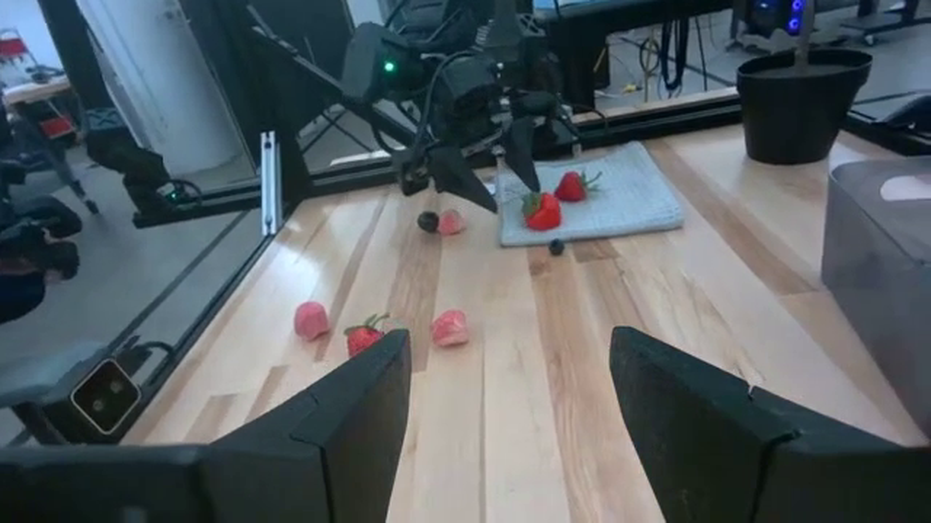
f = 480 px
If the dark berry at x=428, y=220 is tapped gently on its right side as the camera sees it, so it shifts a bit, are the small red strawberry at x=573, y=189 and the dark berry further apart or closer together afterwards?
Further apart
To line the dark berry up horizontally with the small red strawberry at x=573, y=189 in the image, which way should it slide, left or right?
Right
